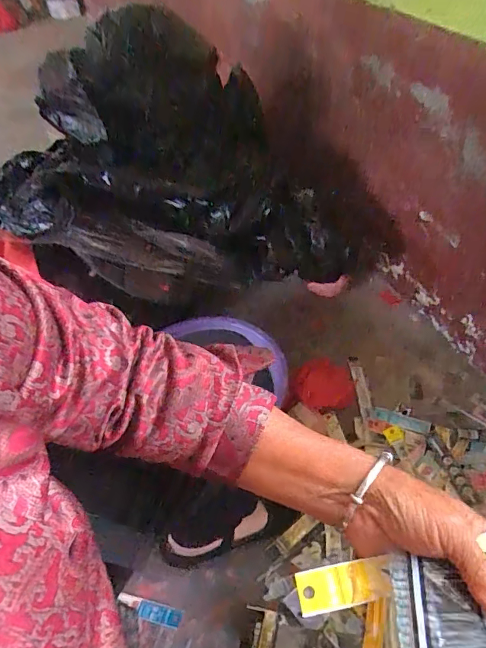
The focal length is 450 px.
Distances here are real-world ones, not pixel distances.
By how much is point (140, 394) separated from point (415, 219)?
794 mm

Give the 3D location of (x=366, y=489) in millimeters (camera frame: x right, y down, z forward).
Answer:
(79, 106, 269)

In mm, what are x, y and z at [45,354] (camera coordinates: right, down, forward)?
(-107, 18, 250)

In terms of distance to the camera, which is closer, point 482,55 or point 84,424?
point 84,424

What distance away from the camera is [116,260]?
0.807 meters

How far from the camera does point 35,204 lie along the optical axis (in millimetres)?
742

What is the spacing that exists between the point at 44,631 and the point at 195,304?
67.9 centimetres

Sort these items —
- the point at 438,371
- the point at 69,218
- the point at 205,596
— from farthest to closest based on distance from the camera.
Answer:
the point at 438,371, the point at 69,218, the point at 205,596

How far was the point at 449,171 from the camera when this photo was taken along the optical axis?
80.9 centimetres

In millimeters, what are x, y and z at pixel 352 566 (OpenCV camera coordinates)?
(70, 156, 266)

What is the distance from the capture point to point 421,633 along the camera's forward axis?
225 millimetres

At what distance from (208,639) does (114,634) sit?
17.14 inches

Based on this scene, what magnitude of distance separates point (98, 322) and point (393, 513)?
0.738 feet

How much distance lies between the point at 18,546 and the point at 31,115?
104.95 inches

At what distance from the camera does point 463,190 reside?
2.686 ft

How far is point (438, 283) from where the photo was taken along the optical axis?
0.935m

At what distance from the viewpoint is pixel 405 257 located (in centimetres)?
97.0

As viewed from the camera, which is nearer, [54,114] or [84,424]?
[84,424]

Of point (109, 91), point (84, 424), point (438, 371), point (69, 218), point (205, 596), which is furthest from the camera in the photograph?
point (438, 371)

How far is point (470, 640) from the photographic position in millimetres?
220

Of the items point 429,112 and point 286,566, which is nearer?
point 286,566

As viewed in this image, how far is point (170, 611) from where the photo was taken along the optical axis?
63.1 centimetres

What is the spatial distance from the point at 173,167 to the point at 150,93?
0.107 meters
